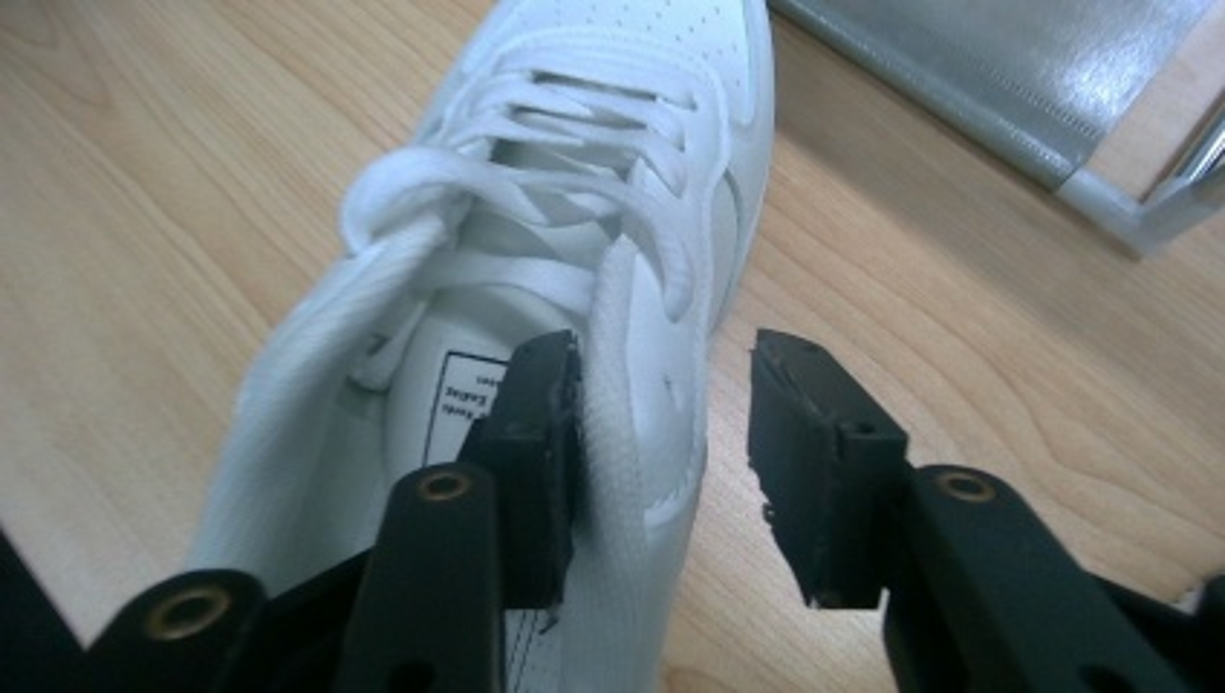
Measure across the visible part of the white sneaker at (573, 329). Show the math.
Physical size ≈ 6.5 cm
Edges: (331, 269), (707, 363)
Size in the image = √((707 − 331)² + (363 − 269)²) = 388 px
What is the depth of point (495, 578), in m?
0.06
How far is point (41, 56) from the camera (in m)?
0.23
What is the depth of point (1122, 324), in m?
0.20
